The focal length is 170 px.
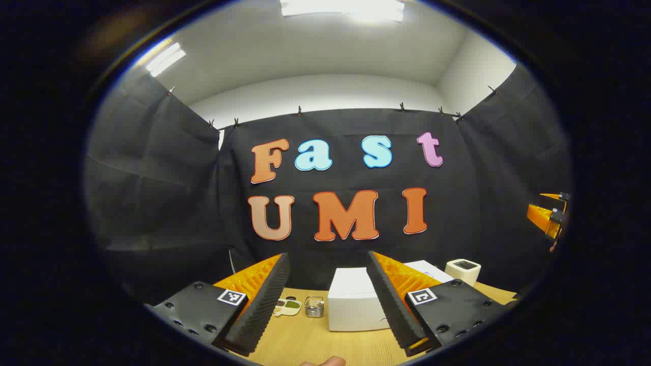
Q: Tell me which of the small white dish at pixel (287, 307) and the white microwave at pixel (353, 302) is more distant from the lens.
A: The small white dish, by depth.
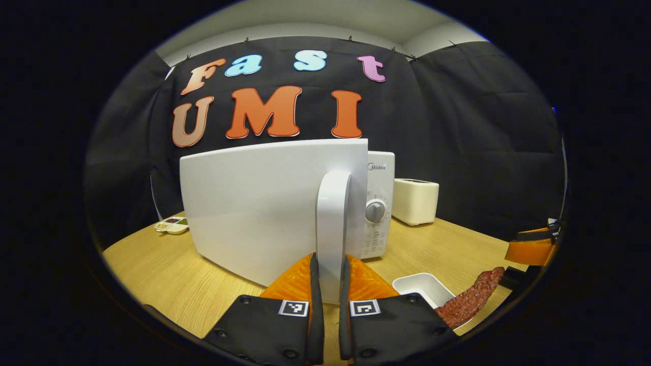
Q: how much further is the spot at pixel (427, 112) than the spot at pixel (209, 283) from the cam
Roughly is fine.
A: 48 centimetres more distance.
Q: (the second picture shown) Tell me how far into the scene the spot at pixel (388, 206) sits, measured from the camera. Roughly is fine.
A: 28 centimetres from the camera.
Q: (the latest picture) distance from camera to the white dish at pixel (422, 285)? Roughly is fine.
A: Estimated at 18 centimetres.
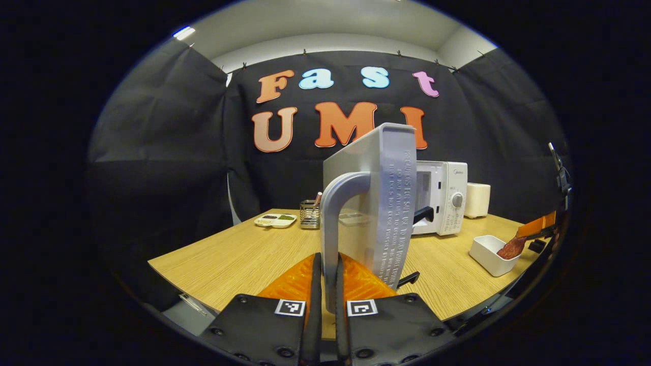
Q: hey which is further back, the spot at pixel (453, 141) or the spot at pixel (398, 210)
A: The spot at pixel (453, 141) is the more distant one.
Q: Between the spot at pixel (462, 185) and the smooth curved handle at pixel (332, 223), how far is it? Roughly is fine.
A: Close to 46 centimetres.
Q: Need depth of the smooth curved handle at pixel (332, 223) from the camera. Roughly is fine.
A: 11 centimetres or so.
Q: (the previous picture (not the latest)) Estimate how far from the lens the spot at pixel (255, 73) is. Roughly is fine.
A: That's 62 centimetres.
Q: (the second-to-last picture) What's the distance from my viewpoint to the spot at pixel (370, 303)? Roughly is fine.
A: The camera is 6 centimetres from the spot at pixel (370, 303).
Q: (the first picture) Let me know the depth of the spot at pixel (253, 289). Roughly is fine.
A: Its depth is about 8 centimetres.
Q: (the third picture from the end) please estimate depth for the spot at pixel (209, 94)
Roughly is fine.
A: Roughly 182 centimetres from the viewpoint.
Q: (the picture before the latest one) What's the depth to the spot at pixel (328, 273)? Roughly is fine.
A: It's 12 centimetres away.
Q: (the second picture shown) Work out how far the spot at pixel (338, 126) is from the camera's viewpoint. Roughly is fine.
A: Somewhere near 73 centimetres.
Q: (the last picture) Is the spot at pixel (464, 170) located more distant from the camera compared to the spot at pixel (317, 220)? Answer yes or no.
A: No.
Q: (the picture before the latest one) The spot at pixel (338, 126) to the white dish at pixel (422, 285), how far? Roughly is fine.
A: About 75 centimetres.
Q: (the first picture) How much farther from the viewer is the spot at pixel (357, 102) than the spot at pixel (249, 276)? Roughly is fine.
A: About 159 centimetres further away.
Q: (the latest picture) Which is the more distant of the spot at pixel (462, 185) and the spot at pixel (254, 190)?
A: That's the spot at pixel (254, 190).
